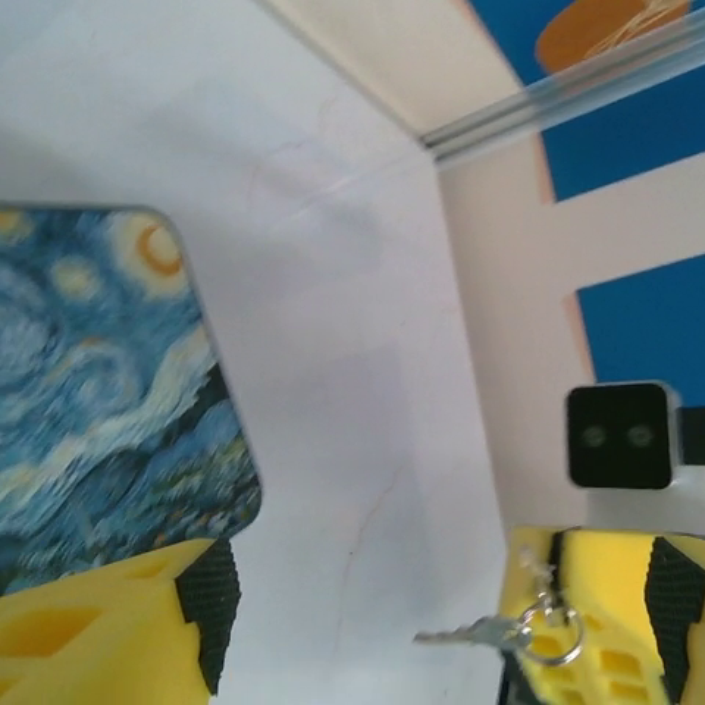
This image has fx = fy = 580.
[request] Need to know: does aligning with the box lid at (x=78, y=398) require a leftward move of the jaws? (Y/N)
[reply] Y
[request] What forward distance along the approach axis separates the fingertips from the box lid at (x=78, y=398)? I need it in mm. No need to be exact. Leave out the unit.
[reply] 84
